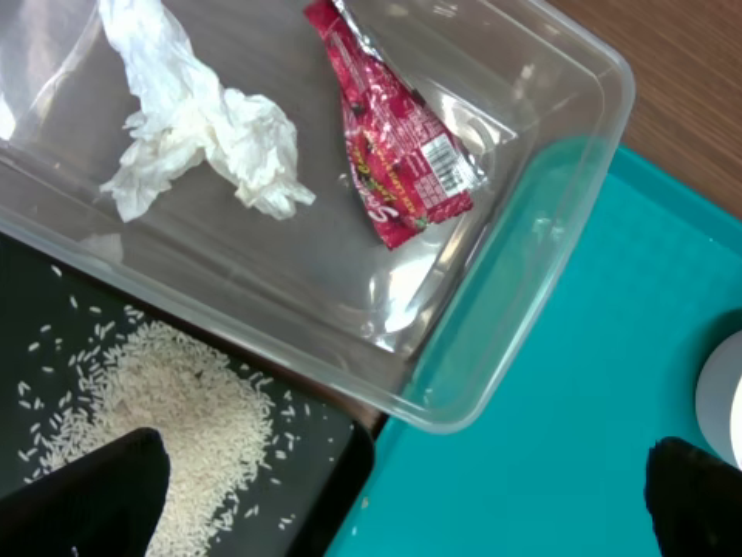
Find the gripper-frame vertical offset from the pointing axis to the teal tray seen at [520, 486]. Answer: 20.0 centimetres down
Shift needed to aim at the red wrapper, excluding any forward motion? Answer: 0.4 centimetres to the right, 0.0 centimetres up
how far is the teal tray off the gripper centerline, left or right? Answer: 7.5 centimetres to the right
